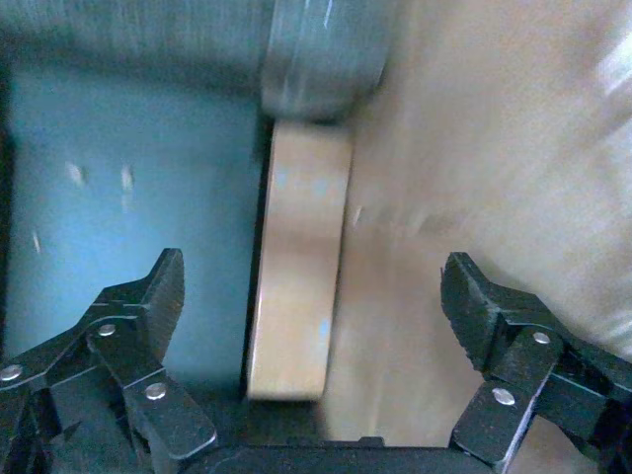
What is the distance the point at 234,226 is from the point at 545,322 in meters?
0.239

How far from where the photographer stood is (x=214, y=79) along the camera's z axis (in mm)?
271

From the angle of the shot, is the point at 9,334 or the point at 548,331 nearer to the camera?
the point at 548,331

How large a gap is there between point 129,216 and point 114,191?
2.1 cm

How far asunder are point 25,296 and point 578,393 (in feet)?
1.085

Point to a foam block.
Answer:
(298,267)

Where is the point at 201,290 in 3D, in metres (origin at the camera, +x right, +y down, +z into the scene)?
(-0.086, 0.041, 0.319)

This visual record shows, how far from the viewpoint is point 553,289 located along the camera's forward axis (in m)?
0.134

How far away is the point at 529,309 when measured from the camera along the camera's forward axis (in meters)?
0.117

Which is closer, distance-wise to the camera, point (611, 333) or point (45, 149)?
point (611, 333)

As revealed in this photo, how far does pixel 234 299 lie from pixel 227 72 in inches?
6.36

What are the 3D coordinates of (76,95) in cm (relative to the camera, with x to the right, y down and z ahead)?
(-15.9, -9.4, 27.5)

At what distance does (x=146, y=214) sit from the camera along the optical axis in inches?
11.95

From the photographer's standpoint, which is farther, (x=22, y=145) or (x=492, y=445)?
(x=22, y=145)

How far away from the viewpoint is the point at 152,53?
0.242 metres

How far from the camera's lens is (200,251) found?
31.5cm

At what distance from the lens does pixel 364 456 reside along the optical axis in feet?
0.229

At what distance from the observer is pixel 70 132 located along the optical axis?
281 mm
